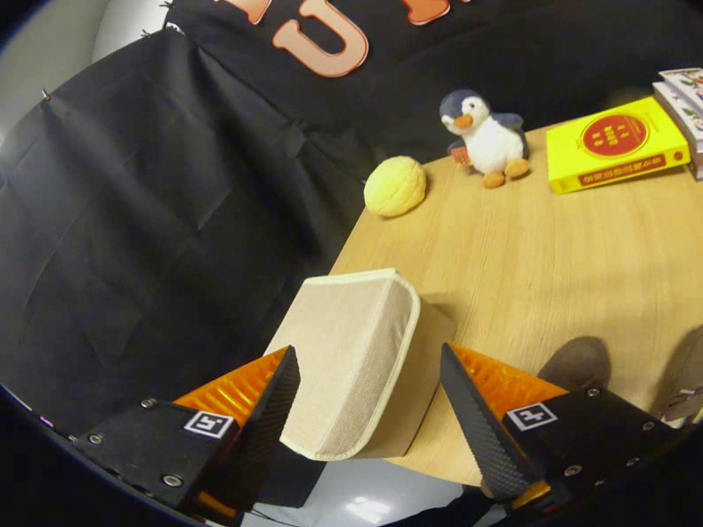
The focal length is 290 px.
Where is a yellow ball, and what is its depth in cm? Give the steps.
Location: (392, 190)
Edges: (365, 186), (425, 186)
Size in pixels = 425 - 365 = 60 px
Actual size ≈ 14.6 cm
Distance = focal length * actual size / size in pixels = 290 * 14.6 / 60 = 70.6 cm
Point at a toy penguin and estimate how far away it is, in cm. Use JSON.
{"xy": [491, 133], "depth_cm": 51.0}
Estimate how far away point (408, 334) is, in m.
0.286
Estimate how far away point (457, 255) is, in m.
0.503
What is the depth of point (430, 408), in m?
0.315
